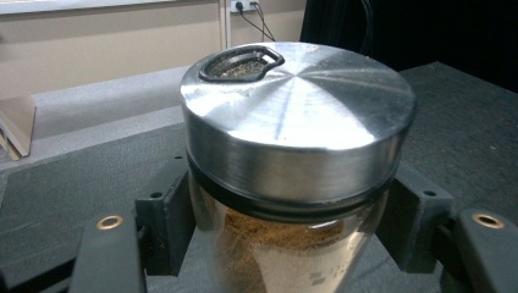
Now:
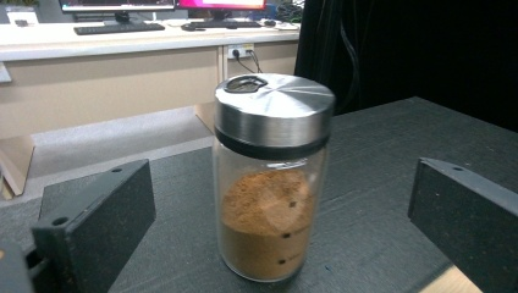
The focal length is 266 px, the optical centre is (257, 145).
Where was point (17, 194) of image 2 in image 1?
[24, 155]
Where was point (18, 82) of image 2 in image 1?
[8, 39]
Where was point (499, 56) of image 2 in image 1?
out of view
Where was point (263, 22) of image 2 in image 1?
out of view
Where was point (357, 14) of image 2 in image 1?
out of view
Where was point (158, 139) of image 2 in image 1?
[160, 100]
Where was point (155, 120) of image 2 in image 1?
[157, 79]
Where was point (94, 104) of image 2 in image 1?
[91, 64]
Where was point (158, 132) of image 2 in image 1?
[160, 92]
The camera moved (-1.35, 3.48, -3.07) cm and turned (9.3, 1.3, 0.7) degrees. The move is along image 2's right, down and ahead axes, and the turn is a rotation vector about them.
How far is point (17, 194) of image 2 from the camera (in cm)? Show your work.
In image 1: (24, 155)
Lens distortion: small
With the camera's turn undone = (24, 155) rotated by (-9.3, -1.3, -0.7) degrees = (9, 203)
Disparity in y = 203 - 194 = 9 px, too small to triangulate
Estimated depth ≈ 131.3 cm
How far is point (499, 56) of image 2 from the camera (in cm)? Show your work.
In image 1: out of view, so can't triangulate
Estimated depth ≈ 80.0 cm
